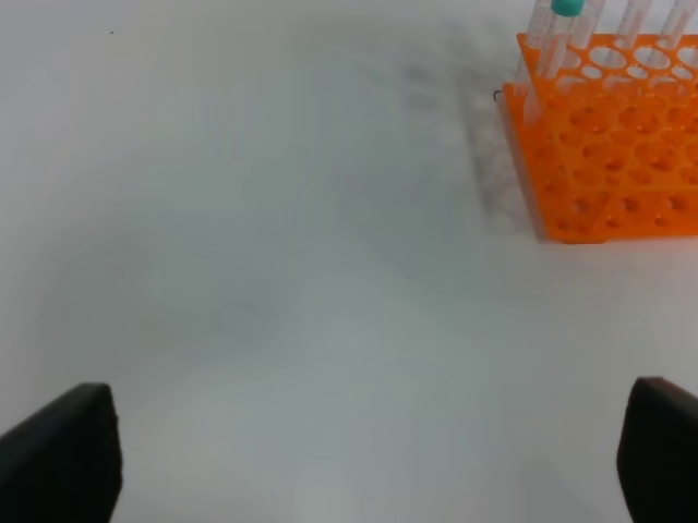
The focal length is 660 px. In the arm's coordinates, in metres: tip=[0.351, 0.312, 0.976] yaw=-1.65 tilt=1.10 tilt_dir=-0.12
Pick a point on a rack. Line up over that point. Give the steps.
Rack: pixel (611, 153)
Where the gripper would land: below the picture
Gap right in the picture ≈ 0.117 m
Gap up in the picture ≈ 0.170 m
Picture right, in the arm's axes = (cos(yaw), sin(yaw)) = (cos(-1.65), sin(-1.65)) = (-0.079, -0.997)
Picture up, in the arm's axes = (-sin(yaw), cos(yaw)) = (0.997, -0.079)
Move = gap right × picture right + gap up × picture up = 0.117 × (-0.079, -0.997) + 0.170 × (0.997, -0.079) = (0.160, -0.130) m
Goal = tip + move = (0.351, 0.312) + (0.160, -0.130) = (0.511, 0.182) m
Distance to move = √(0.160² + (-0.130)²) = 0.206 m
Already lined up (within 0.02 m)? 0.206 ≥ 0.02, so no
